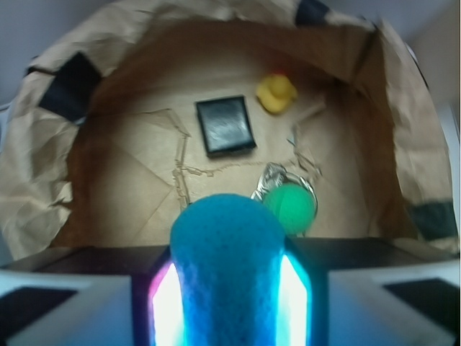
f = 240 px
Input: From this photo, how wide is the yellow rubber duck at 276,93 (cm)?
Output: 3.6 cm.
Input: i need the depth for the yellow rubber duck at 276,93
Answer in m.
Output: 0.222 m.
